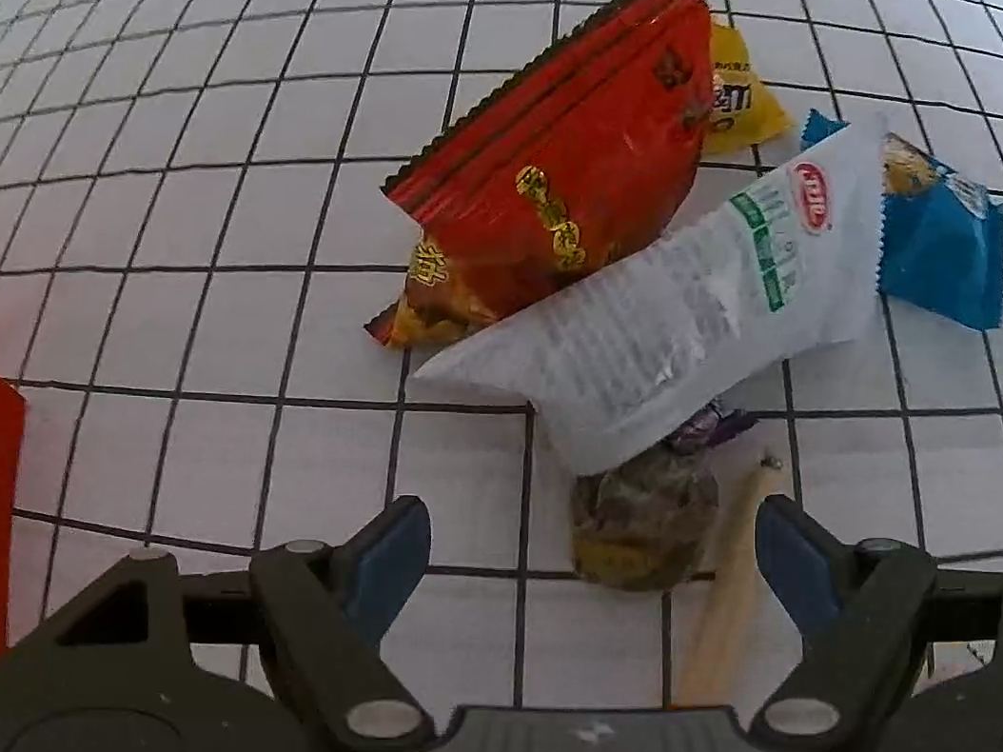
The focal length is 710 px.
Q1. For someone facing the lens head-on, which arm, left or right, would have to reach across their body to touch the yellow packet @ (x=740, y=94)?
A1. right

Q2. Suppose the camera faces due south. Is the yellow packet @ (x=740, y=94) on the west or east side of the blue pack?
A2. east

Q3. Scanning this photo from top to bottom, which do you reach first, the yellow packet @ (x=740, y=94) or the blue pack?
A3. the yellow packet

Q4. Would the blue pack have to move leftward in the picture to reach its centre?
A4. yes

